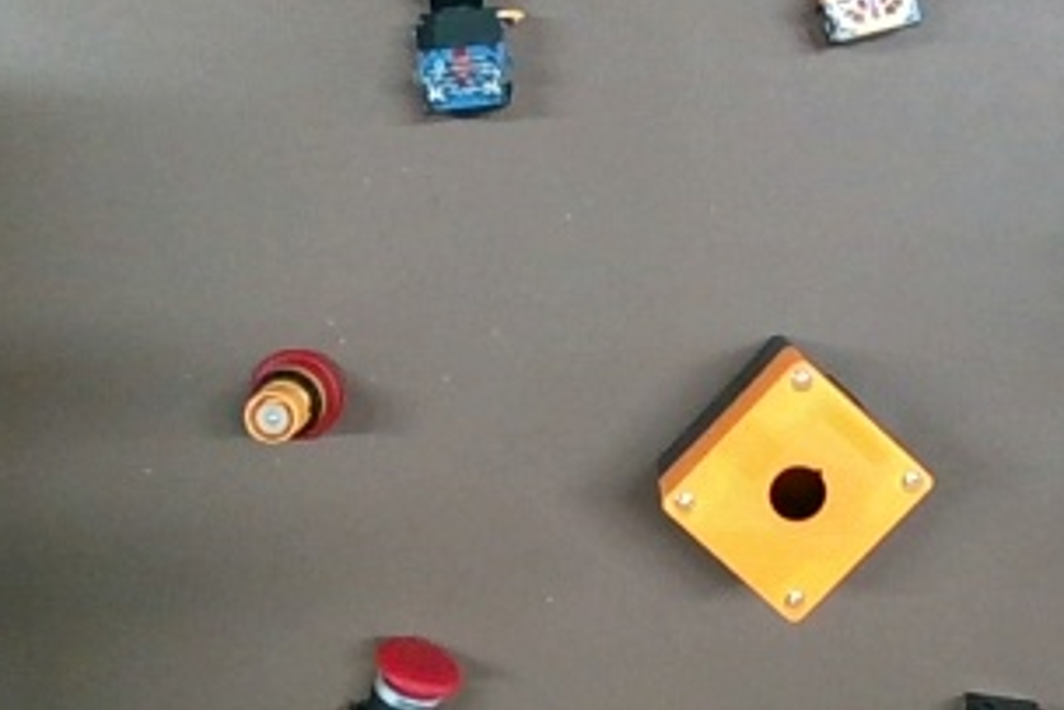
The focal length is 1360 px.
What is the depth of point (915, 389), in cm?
56.9
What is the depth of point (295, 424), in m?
0.527
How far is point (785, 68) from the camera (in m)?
0.546
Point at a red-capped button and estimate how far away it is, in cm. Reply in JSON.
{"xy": [414, 669], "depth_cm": 56.4}
